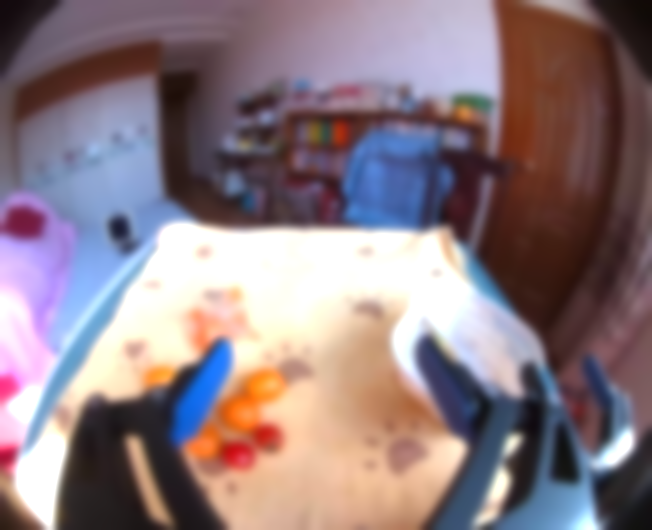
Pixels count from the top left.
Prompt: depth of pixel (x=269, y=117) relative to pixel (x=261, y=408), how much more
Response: 77.8 inches.

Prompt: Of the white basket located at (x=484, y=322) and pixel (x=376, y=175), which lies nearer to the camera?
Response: The white basket located at (x=484, y=322).

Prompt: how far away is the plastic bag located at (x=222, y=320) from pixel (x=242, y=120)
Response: 120.0 inches.

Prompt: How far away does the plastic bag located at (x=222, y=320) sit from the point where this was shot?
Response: 11.2 inches.

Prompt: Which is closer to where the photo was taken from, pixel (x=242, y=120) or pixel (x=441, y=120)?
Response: Pixel (x=441, y=120).

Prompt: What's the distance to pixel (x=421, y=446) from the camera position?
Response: 7.8 inches.

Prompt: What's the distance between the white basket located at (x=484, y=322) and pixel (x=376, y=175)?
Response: 48.9 inches.

